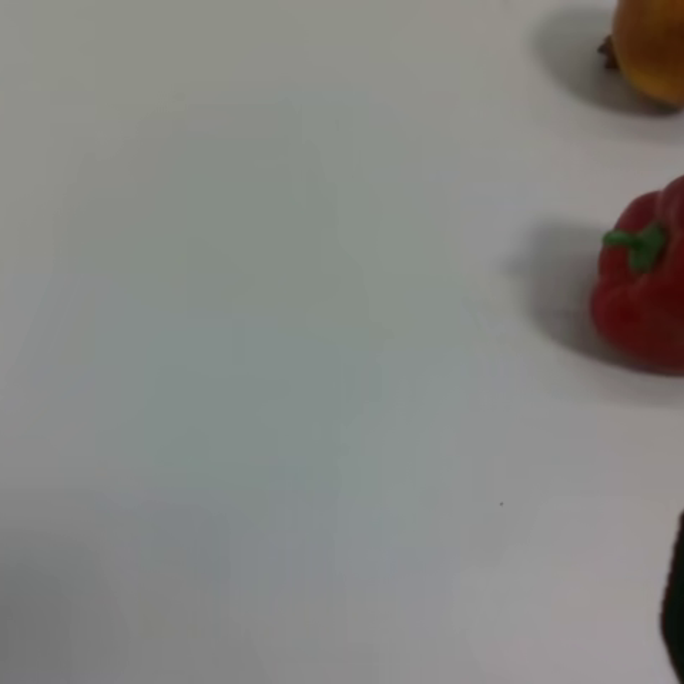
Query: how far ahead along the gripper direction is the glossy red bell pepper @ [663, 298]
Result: Along the tool axis, the glossy red bell pepper @ [663, 298] sits beyond the tool tip by 188 millimeters.
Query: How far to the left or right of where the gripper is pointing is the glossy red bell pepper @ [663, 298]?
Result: The side offset from the fingertips to the glossy red bell pepper @ [663, 298] works out to 132 millimeters to the right.
